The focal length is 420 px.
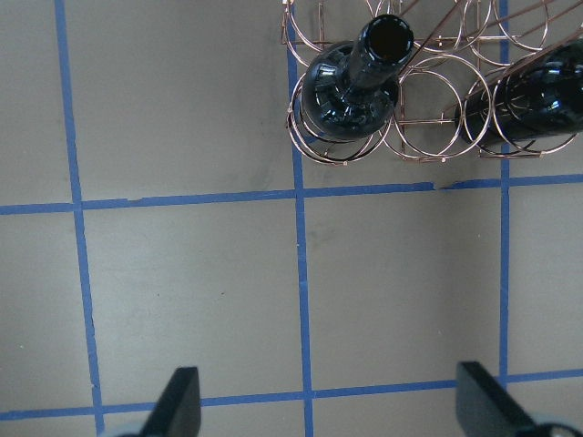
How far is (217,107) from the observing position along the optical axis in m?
0.46

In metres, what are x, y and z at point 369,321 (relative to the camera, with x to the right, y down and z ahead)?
(0.085, 0.125, 0.493)

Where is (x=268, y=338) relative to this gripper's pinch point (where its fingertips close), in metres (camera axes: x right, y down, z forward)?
(-0.044, 0.083, 0.330)

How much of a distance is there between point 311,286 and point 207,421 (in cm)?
20.3

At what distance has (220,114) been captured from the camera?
1.508ft

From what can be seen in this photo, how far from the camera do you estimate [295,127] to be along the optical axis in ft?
1.38

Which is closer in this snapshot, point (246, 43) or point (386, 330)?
point (246, 43)

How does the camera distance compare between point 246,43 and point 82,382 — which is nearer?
point 246,43

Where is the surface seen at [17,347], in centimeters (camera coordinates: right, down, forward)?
(-31.8, 15.0, 47.6)

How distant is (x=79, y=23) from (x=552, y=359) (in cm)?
66.3

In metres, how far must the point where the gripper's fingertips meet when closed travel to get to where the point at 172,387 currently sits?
0.06

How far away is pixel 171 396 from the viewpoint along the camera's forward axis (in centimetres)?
12.3

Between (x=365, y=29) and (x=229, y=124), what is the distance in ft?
0.89

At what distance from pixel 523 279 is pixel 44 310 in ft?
1.82

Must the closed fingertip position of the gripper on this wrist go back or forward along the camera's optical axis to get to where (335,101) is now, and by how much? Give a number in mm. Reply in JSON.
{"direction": "forward", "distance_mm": 131}

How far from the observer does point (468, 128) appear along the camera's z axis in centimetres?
41.6

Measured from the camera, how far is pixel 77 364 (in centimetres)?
48.2

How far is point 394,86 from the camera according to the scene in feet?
0.99

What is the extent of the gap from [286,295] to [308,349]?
0.229ft

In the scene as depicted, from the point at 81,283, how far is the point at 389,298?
351 mm

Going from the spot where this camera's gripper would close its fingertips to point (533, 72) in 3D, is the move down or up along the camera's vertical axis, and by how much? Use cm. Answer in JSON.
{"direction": "up", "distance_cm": 17.0}

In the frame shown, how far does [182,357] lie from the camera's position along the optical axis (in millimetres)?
487

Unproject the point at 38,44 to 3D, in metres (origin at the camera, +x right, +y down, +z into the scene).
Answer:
(-0.273, -0.181, 0.442)

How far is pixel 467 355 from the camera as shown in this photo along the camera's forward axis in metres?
0.50

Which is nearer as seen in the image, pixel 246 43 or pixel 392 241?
pixel 246 43
